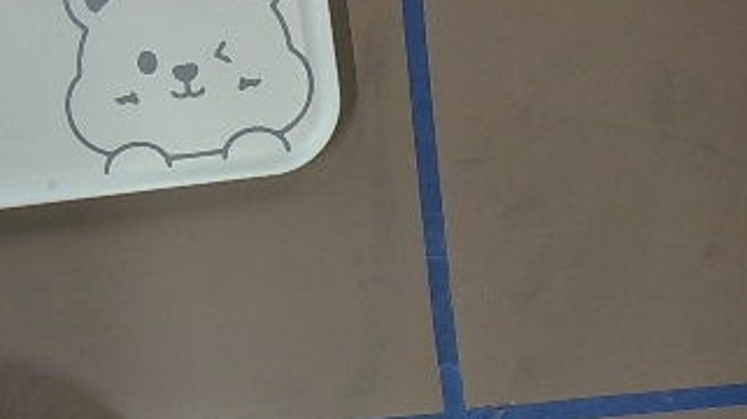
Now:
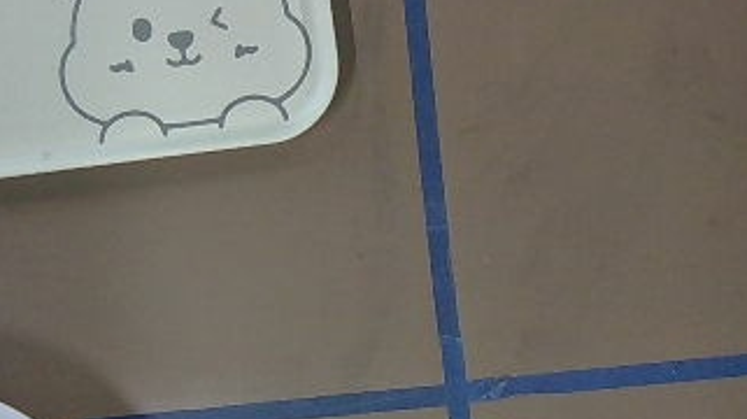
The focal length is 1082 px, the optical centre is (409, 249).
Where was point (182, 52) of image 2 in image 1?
[186, 84]
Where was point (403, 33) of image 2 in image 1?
[404, 67]
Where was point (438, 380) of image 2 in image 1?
[437, 408]
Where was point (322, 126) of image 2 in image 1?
[324, 158]
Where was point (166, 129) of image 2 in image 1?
[170, 159]
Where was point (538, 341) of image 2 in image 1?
[536, 370]
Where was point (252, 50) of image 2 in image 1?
[255, 82]
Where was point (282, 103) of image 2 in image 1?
[285, 135]
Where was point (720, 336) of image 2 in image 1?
[715, 366]
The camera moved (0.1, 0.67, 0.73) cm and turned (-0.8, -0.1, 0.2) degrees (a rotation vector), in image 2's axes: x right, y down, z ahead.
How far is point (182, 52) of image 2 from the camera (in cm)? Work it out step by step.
In image 1: (186, 84)
Lens distortion: small
Without the rotation = (186, 84) rotated by (0.8, 0.1, -0.2) degrees = (187, 69)
Parallax in y = 69 - 52 = 17 px
Pixels from centre = 69 - 249 = -180 px
Depth = (focal length * move down - pixels from centre * move ahead) / parallax = (1082 * 0.67 - (-180) * 0.73) / 17 = (724.94 - (-131.4)) / 17 = 856.34 / 17 = 50.4 cm
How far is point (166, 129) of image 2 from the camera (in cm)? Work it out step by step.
In image 1: (170, 159)
Lens distortion: small
Without the rotation = (170, 159) rotated by (0.8, 0.1, -0.2) degrees = (171, 145)
Parallax in y = 145 - 129 = 16 px
Pixels from centre = 145 - 249 = -104 px
Depth = (focal length * move down - pixels from centre * move ahead) / parallax = (1082 * 0.67 - (-104) * 0.73) / 16 = (724.94 - (-75.92)) / 16 = 800.86 / 16 = 50.1 cm
